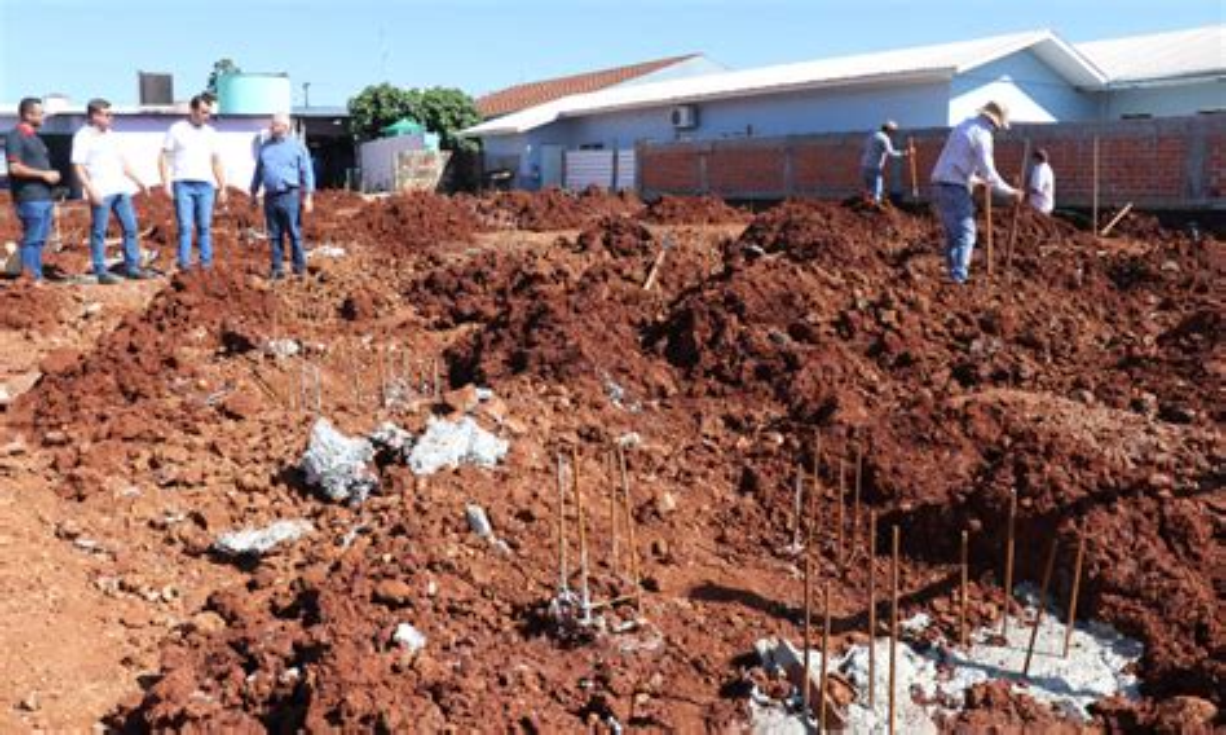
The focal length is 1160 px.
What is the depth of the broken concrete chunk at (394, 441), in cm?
527.0
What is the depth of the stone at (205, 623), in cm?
412.5
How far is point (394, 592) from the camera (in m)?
3.914
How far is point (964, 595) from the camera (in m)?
3.877
